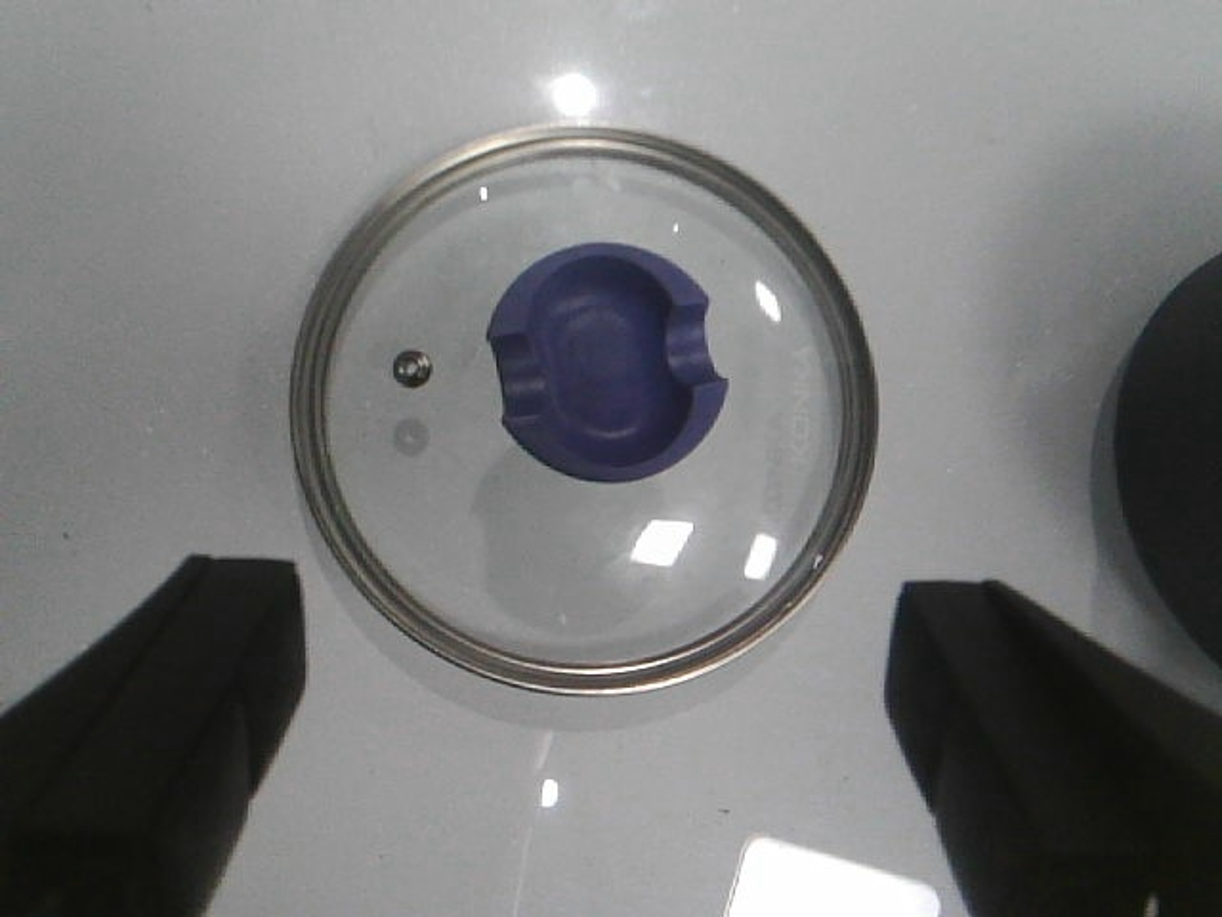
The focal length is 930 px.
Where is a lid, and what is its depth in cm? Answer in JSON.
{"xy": [583, 377], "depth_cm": 23.4}
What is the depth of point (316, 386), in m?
0.27
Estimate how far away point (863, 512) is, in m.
0.29
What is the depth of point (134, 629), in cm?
8.9
